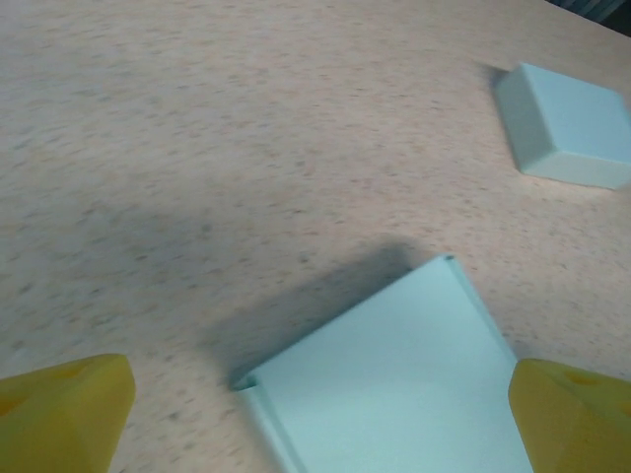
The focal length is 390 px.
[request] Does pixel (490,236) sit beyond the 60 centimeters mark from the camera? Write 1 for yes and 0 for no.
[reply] 0
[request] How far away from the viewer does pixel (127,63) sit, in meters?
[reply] About 0.256 meters.
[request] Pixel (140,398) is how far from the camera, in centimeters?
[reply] About 18.9 centimeters.
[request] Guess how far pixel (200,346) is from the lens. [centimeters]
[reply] About 20.8 centimeters.
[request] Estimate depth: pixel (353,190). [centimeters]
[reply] About 28.9 centimeters.
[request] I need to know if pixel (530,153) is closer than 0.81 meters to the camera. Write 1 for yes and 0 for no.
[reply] 1
